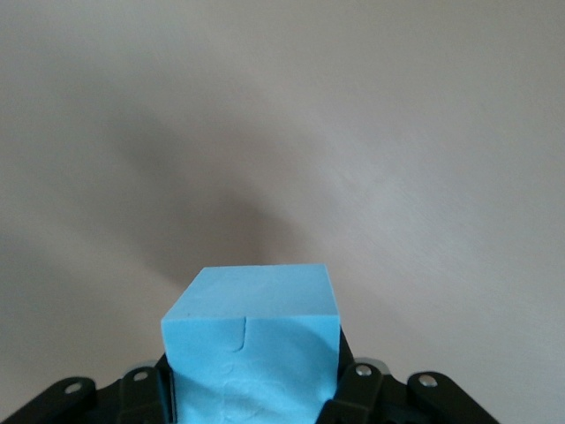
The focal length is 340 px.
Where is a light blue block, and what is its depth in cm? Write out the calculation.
Pixel: (252, 331)
Edge pixels: (164, 344), (338, 344)
Size in pixels = 338 − 164 = 174 px
Physical size ≈ 6.1 cm
Distance from the camera = focal length × physical size ÷ size in pixels = 340 × 6.1 ÷ 174 = 11.9 cm
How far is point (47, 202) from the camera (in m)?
0.24
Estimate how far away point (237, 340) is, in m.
0.12
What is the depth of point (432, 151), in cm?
23.3
